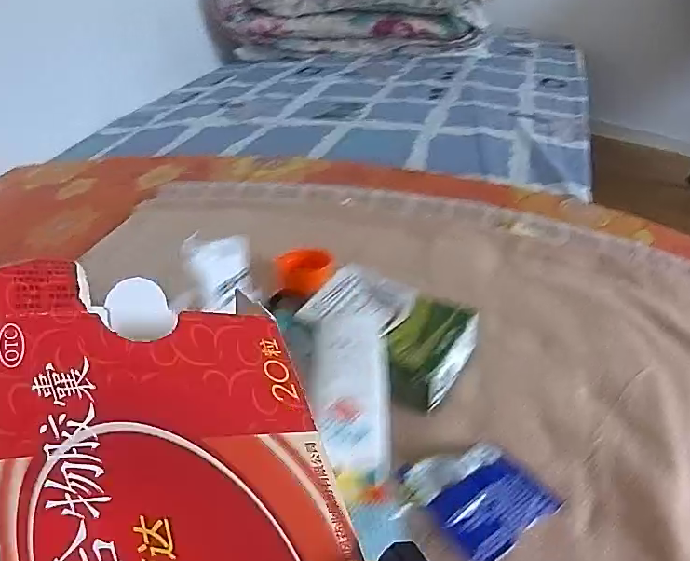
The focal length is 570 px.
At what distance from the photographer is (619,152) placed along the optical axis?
1.629 metres

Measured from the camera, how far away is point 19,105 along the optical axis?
0.985 meters

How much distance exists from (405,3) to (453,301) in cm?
115.1

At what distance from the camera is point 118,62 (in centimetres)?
122.7

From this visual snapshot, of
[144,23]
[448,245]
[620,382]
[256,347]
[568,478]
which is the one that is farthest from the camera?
[144,23]

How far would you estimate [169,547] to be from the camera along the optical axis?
9.4 cm

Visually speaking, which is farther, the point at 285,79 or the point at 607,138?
the point at 607,138

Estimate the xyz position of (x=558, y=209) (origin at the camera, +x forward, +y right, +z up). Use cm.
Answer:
(63.4, 25.1, 8.9)

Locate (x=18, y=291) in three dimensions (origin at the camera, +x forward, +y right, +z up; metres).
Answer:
(0.127, -0.081, 0.000)

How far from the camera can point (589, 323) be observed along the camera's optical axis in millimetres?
426

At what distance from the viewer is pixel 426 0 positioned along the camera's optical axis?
1326 mm

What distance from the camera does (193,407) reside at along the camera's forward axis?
0.385 ft

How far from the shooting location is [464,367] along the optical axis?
1.294 feet

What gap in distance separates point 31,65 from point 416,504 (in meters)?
1.133

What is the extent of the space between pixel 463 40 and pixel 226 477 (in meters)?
1.473

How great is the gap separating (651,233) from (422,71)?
2.668ft

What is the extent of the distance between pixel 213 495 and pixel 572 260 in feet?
1.515

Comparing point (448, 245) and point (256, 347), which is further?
point (448, 245)

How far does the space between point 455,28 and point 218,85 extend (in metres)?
0.621

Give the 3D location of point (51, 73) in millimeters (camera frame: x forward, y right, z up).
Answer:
(1049, -582, 468)

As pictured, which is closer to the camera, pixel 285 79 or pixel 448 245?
pixel 448 245

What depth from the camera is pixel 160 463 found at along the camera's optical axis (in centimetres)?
10.5

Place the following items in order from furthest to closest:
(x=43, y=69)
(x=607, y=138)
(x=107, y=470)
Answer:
(x=607, y=138) > (x=43, y=69) > (x=107, y=470)
